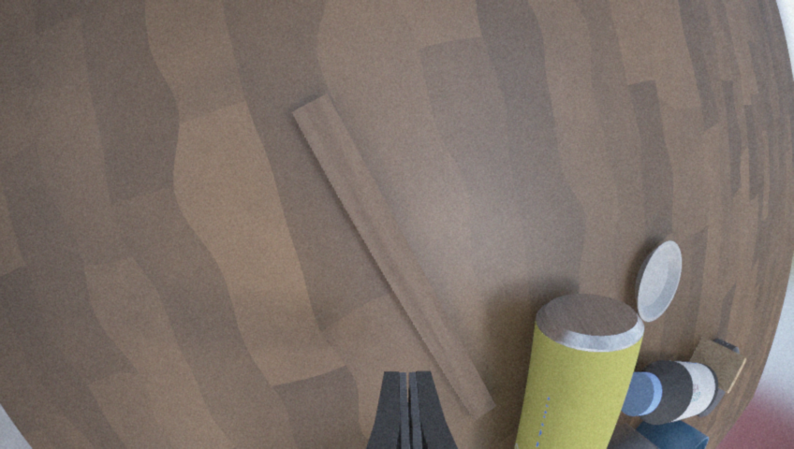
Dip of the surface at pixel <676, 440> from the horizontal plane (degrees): 88
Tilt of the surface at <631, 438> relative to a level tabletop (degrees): 90
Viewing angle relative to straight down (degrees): 19
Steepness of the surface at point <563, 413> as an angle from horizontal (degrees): 56
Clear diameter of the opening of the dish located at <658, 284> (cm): 5
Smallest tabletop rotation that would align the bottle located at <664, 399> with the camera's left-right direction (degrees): 21
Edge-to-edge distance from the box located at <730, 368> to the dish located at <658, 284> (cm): 13
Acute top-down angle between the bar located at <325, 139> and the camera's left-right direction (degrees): 62
